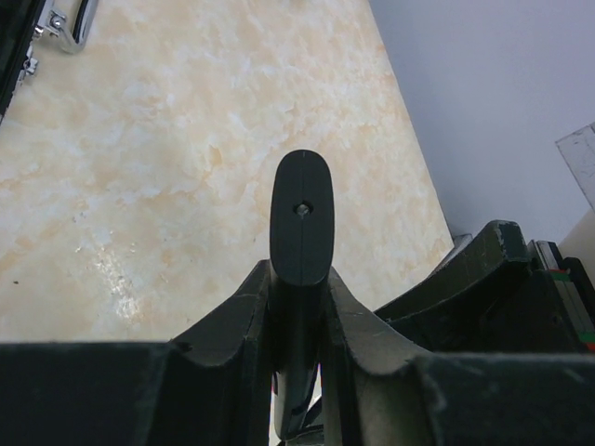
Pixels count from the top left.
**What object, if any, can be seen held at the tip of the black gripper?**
Nothing visible

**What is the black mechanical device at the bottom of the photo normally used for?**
Gripping and picking up objects

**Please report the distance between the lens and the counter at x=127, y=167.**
32.9 centimetres.

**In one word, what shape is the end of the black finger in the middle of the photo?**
Rounded

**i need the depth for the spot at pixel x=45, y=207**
28.1 centimetres.

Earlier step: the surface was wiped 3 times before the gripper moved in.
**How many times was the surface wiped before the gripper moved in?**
The surface was wiped 3 times.

